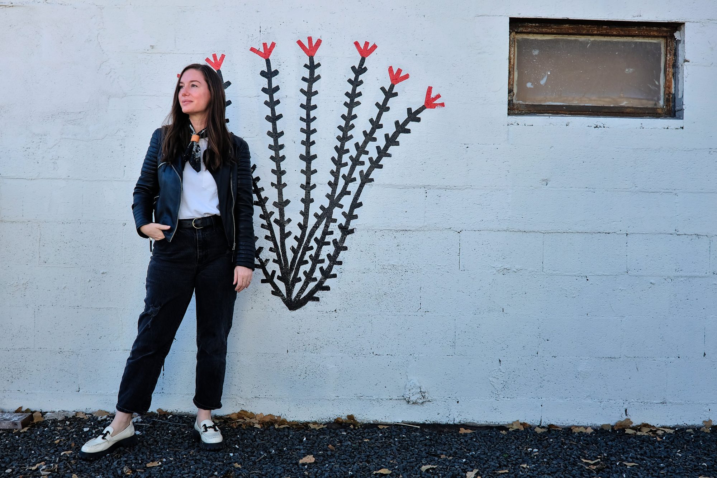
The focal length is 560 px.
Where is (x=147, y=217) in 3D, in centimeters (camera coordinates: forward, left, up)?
(268, 101, 10)

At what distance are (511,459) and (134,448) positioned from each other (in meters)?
1.89

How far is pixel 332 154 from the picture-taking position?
319 cm

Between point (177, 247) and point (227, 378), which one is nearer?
point (177, 247)

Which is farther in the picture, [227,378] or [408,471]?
[227,378]

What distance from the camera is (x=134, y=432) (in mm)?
2881

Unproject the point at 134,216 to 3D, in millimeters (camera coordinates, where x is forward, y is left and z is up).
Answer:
(2678, 1069, 110)

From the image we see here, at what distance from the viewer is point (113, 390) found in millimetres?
3225

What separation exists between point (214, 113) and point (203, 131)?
0.34 feet

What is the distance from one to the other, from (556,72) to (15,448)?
3567mm

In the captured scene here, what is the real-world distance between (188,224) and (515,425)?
2122mm

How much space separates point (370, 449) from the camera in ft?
9.56

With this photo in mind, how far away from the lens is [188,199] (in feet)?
8.80

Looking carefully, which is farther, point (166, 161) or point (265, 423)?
point (265, 423)

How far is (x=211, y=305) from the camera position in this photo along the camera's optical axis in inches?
108

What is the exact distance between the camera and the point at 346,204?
3.20m

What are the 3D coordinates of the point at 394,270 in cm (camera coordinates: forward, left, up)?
(321, -21, -18)

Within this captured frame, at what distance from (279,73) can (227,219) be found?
0.99 m

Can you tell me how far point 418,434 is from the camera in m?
3.12

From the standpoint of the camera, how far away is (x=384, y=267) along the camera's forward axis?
3.21 m

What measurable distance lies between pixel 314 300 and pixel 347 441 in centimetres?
79
